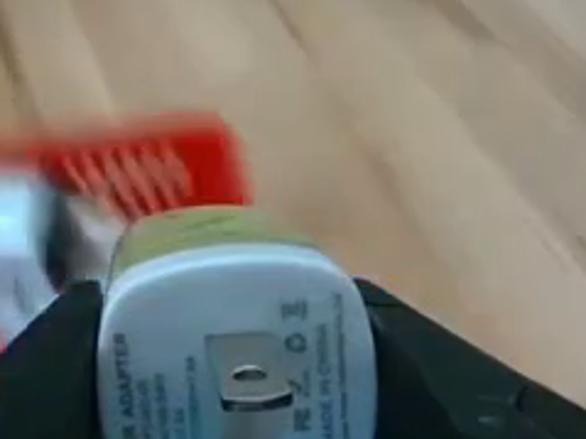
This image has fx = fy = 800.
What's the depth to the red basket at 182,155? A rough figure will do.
Its depth is about 26 centimeters.
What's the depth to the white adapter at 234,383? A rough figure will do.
Its depth is about 8 centimeters.
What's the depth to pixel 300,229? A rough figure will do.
Its depth is about 31 centimeters.
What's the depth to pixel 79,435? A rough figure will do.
Its depth is about 7 centimeters.
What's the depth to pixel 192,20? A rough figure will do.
Its depth is about 38 centimeters.
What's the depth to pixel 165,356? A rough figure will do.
Its depth is about 8 centimeters.
